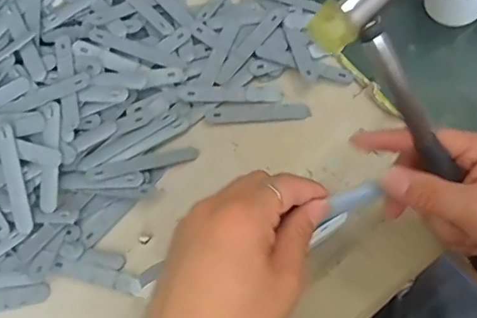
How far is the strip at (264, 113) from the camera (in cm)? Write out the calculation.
Edge pixels: (205, 115), (310, 110)
Physical size ≈ 9.9 cm
Size in pixels = √((310 - 205)² + (115 - 110)²) = 105 px
Focal length ≈ 460 px
Distance from the camera = focal length × physical size / size in pixels = 460 × 9.9 / 105 = 43.4 cm
